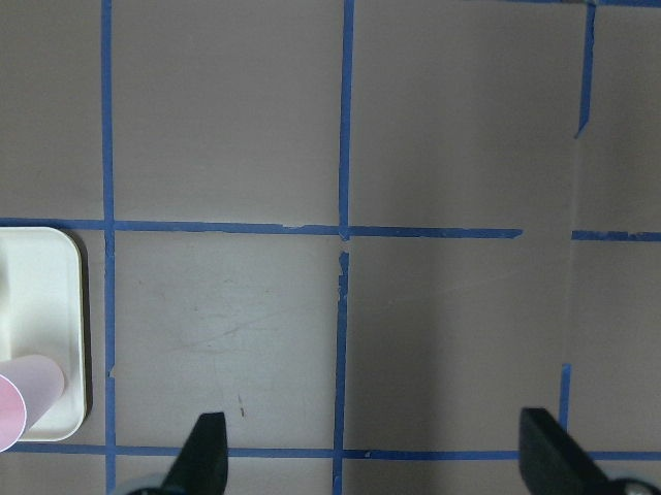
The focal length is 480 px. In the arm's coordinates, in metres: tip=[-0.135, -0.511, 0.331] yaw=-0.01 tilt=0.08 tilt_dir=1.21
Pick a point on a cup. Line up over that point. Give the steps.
Cup: at (31, 378)
Going straight down, the gripper lands at: (338, 293)
Offset right in the picture ≈ -0.287 m
Offset up in the picture ≈ -0.068 m
Picture right, in the arm's axes = (cos(yaw), sin(yaw)) = (cos(-0.01), sin(-0.01)) = (1.000, -0.010)
Picture up, in the arm's axes = (-sin(yaw), cos(yaw)) = (0.010, 1.000)
Move = offset right * picture right + offset up * picture up = -0.287 * (1.000, -0.010) + (-0.068) * (0.010, 1.000) = (-0.288, -0.065) m
Goal = tip + move = (-0.135, -0.511) + (-0.288, -0.065) = (-0.423, -0.576) m
Length of the move = sqrt((-0.288)^2 + (-0.065)^2) = 0.295 m
Lined up already (within 0.02 m)? 0.295 >= 0.02, so no
